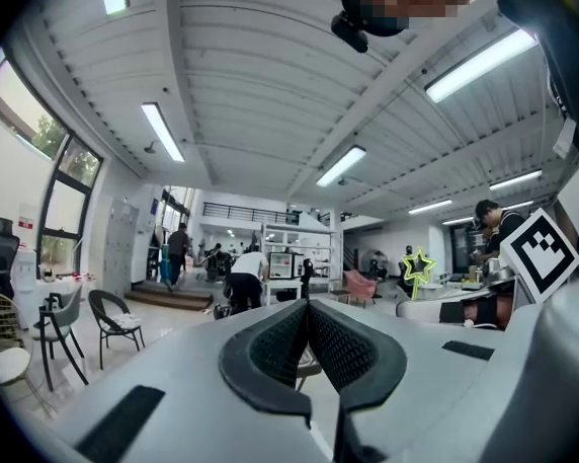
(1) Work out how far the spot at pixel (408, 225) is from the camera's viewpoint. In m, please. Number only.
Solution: 5.038
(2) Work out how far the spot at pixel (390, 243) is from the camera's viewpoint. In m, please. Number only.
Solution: 5.525
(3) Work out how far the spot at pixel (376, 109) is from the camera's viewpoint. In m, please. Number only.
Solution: 1.349
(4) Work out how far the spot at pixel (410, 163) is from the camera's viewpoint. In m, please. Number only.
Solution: 2.206
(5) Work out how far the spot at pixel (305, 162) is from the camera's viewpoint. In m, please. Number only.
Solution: 2.685
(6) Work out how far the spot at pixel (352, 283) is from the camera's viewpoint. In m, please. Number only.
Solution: 3.382
